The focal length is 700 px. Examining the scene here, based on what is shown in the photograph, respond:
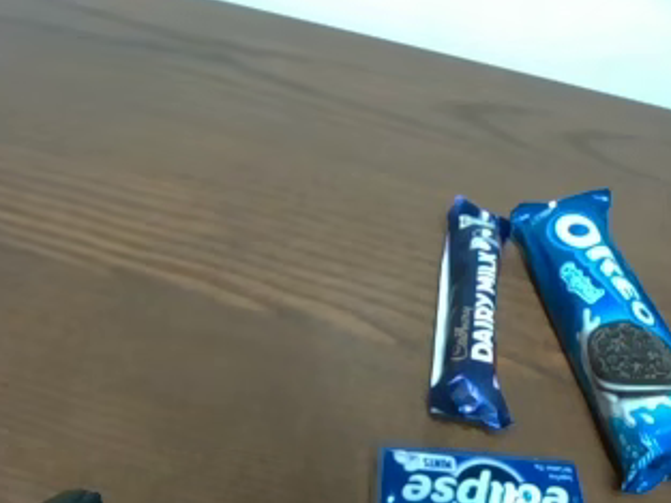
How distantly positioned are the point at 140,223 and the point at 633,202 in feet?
1.011

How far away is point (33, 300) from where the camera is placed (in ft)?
1.071

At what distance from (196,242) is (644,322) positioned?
0.223m

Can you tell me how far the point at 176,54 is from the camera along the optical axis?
533 mm

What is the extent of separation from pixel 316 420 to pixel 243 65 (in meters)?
0.325

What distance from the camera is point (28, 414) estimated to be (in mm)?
280

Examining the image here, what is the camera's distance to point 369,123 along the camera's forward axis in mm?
489

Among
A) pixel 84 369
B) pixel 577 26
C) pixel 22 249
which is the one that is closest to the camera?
pixel 84 369

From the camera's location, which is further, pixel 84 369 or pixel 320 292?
pixel 320 292

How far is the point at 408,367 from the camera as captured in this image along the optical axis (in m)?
0.316

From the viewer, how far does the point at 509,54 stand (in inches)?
23.29

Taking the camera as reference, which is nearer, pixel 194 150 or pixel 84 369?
pixel 84 369

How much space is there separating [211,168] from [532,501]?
27.0 centimetres

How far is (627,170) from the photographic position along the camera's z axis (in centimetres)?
48.2

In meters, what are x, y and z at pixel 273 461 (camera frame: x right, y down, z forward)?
(-0.024, 0.082, 0.272)

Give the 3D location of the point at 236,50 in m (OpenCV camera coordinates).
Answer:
(-0.073, -0.153, 0.550)

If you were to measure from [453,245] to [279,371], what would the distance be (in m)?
0.114

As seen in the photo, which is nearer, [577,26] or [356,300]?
[356,300]

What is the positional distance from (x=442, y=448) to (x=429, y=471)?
3.8 cm

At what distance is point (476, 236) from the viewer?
35.3 centimetres

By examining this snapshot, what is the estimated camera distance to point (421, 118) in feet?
1.653

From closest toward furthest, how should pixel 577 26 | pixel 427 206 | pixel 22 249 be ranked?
pixel 22 249
pixel 427 206
pixel 577 26

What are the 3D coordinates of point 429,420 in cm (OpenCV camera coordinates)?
(4.1, 7.2, 29.3)
